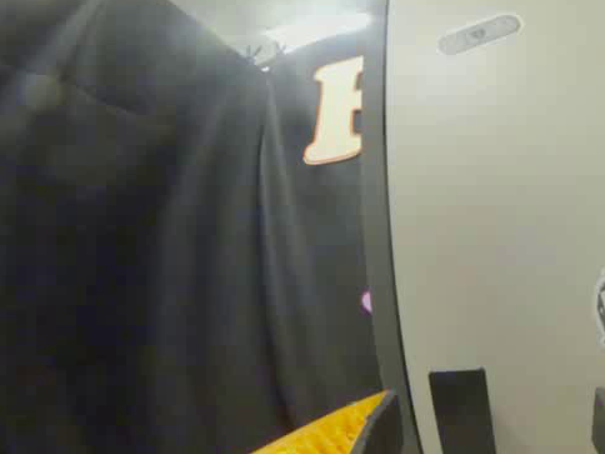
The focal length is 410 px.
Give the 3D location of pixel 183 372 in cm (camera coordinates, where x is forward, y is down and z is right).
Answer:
(84.0, 34.2, -30.1)

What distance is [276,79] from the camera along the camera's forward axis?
1078 mm

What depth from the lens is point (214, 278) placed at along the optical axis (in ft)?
3.132

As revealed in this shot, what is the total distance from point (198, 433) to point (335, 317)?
46.0cm

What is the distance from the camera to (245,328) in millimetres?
957

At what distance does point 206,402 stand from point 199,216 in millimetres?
463

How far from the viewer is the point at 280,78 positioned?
1070 mm

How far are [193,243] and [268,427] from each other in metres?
0.513

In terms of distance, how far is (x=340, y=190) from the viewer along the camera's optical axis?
88.9 centimetres

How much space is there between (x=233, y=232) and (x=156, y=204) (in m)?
0.215

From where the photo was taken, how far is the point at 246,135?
1.046 meters

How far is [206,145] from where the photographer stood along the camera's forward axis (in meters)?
0.959

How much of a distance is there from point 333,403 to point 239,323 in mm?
296

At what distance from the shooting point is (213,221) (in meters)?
0.969

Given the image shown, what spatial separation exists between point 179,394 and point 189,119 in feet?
2.191

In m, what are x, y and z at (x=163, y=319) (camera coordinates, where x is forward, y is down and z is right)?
(0.841, 0.212, -0.324)

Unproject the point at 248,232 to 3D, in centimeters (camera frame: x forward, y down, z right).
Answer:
(100.5, 1.3, -13.6)

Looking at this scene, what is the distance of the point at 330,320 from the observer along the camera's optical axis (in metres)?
0.847
